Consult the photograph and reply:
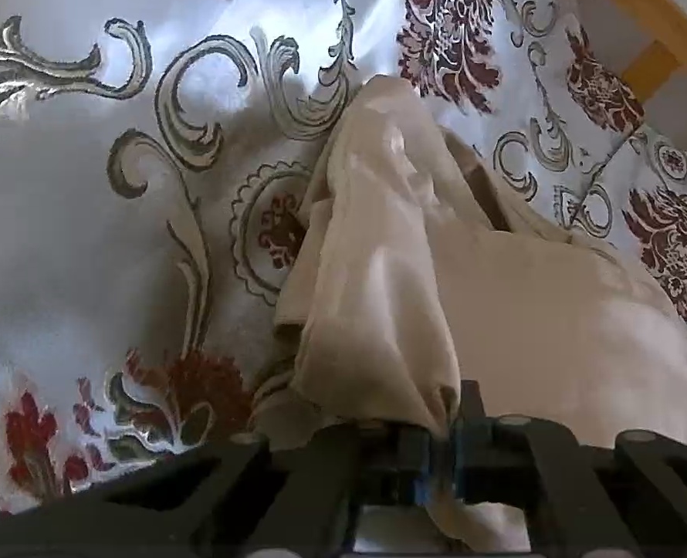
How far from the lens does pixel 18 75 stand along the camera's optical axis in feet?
0.490

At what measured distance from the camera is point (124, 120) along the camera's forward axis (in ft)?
0.593

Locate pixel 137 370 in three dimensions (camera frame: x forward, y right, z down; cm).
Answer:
(16.7, -6.4, 2.8)

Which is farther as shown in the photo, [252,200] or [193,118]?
[252,200]

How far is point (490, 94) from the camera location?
47.2 cm

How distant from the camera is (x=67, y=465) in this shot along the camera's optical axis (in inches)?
5.42

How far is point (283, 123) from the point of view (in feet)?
0.904

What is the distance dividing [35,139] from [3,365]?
66 millimetres

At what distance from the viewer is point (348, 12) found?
342 mm

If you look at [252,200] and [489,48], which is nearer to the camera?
[252,200]

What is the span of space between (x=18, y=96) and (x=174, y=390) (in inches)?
4.10

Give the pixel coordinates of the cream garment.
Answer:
(374,265)

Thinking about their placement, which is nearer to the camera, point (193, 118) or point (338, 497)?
point (338, 497)

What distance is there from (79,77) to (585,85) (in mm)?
605

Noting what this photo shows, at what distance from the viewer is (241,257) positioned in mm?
229

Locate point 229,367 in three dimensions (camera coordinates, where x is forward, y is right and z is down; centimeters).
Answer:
(19.9, -4.1, 3.1)

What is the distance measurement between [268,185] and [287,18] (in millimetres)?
100

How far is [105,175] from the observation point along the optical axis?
0.170 meters
